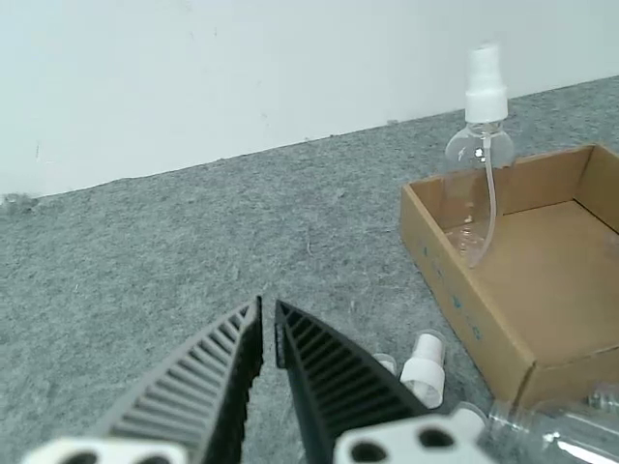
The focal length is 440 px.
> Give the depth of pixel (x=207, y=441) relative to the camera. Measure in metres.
0.077 m
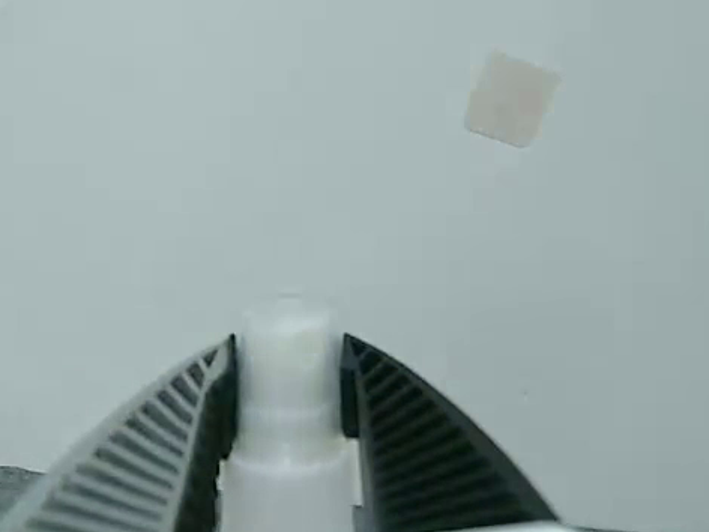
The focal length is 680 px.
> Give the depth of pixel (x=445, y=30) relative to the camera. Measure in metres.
0.477 m
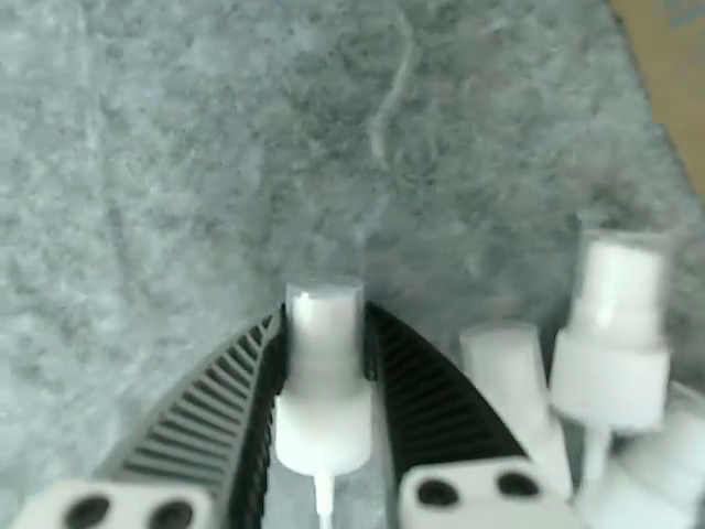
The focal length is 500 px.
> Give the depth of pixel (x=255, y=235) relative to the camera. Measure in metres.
0.125 m
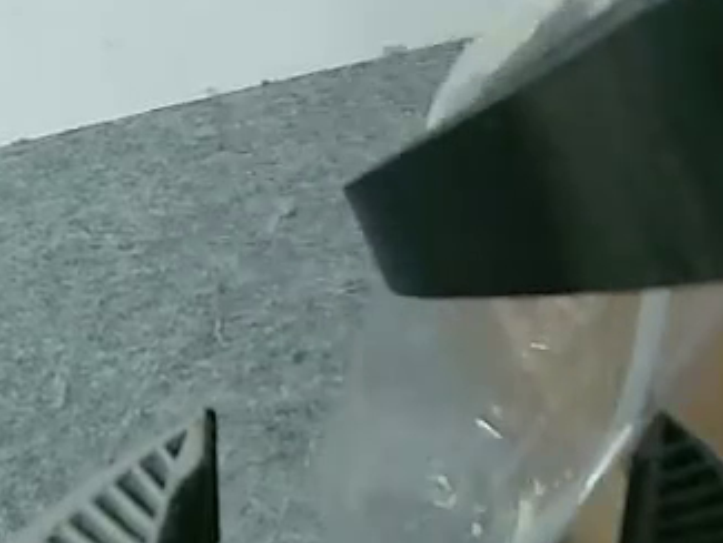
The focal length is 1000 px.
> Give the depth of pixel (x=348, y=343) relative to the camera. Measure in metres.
0.331 m
